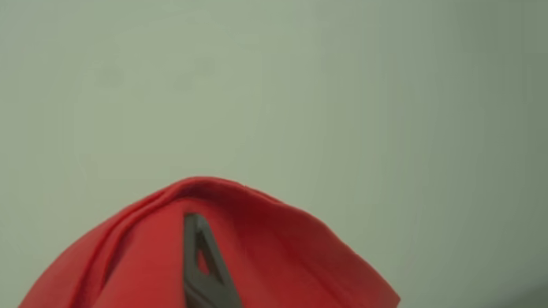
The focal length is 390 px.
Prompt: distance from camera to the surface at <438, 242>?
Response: 655 mm

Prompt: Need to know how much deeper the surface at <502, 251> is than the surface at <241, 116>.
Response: 314 mm

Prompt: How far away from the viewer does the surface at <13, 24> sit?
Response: 333 mm

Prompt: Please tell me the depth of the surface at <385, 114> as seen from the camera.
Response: 606 mm

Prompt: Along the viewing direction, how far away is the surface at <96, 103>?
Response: 372 mm

